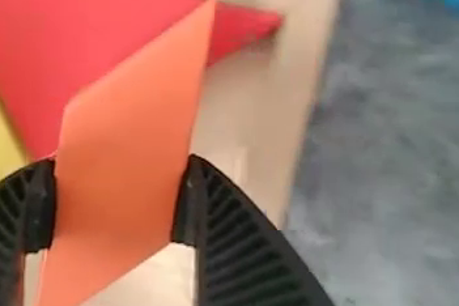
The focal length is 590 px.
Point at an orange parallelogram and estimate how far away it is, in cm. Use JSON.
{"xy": [118, 162], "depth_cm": 11.5}
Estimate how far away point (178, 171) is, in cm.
11.5
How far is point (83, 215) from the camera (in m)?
0.116
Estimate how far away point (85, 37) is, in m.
0.143
